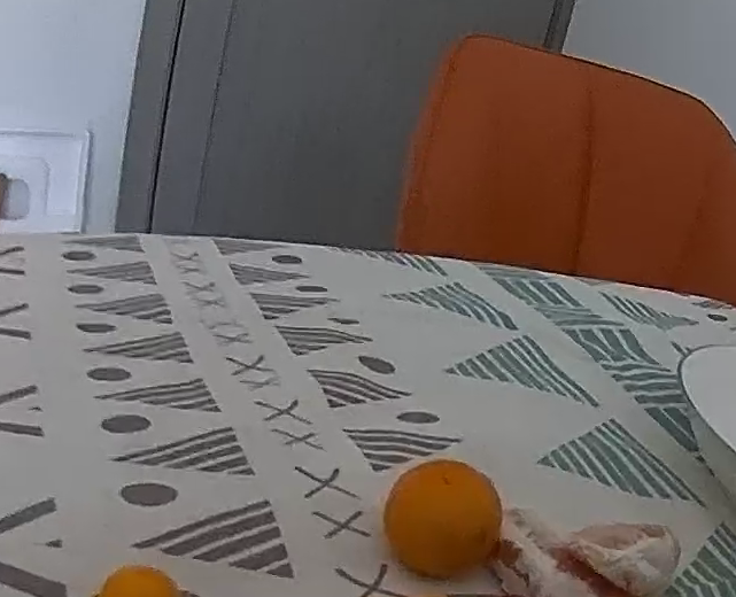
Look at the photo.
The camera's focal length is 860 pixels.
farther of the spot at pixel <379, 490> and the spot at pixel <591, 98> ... the spot at pixel <591, 98>
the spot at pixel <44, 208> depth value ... 63.1 inches
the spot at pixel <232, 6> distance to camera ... 62.6 inches
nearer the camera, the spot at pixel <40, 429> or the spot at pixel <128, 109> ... the spot at pixel <40, 429>
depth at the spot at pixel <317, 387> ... 14.3 inches
